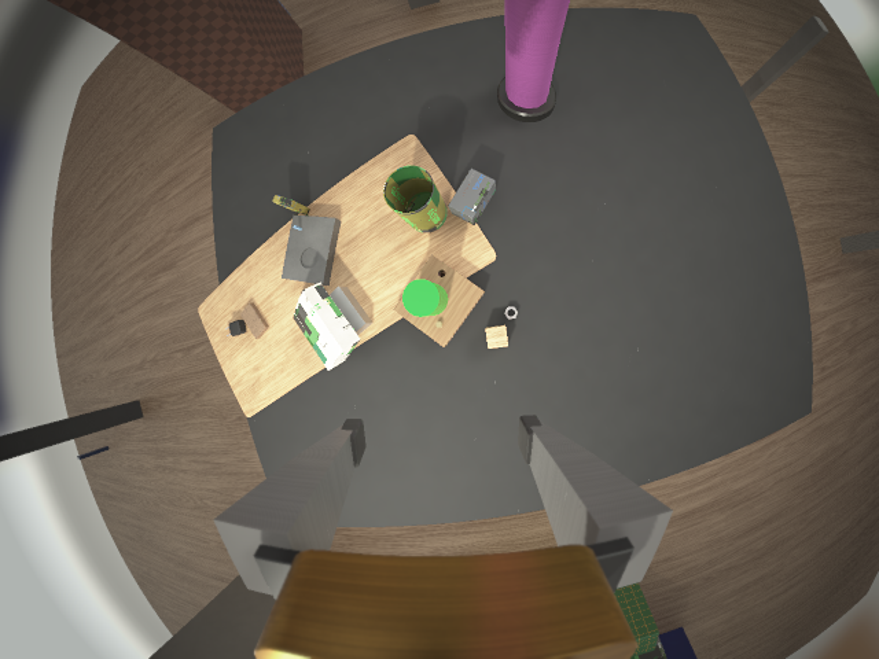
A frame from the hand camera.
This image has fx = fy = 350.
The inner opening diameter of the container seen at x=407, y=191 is 5.8 centimeters.
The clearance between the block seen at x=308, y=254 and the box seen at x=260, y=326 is 8.1 centimeters.
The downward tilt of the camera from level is 80°.
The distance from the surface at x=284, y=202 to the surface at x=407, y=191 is 18.6 centimeters.
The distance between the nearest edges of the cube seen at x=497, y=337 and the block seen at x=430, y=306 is 3.0 centimeters.
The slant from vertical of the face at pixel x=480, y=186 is 89°.
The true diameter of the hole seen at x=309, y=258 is 3.2 centimeters.
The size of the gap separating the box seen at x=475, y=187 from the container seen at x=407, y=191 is 0.6 centimeters.
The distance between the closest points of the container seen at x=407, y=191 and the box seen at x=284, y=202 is 16.4 centimeters.
